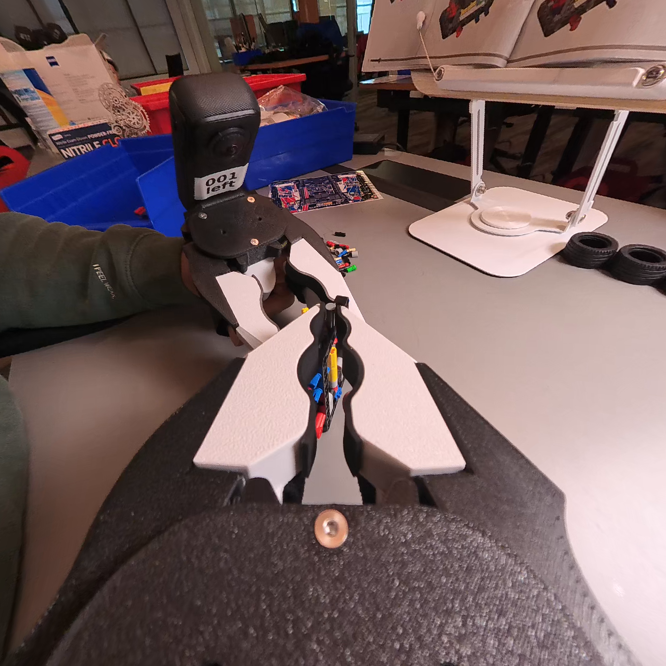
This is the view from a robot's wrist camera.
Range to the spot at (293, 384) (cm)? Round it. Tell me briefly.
Looking through the camera, the spot at (293, 384) is about 9 centimeters away.
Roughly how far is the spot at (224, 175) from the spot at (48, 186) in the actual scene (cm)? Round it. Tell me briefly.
The distance from the spot at (224, 175) to the spot at (48, 186) is 47 centimeters.
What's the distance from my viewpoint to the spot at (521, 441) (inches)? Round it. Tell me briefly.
Relative to the camera, the spot at (521, 441) sits at a depth of 8 inches.
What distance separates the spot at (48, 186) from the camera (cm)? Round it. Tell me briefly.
From the viewpoint of this photo, the spot at (48, 186) is 44 centimeters away.
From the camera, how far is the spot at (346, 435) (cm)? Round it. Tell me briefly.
From the viewpoint of this photo, the spot at (346, 435) is 8 centimeters away.
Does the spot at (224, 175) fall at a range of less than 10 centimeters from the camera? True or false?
false
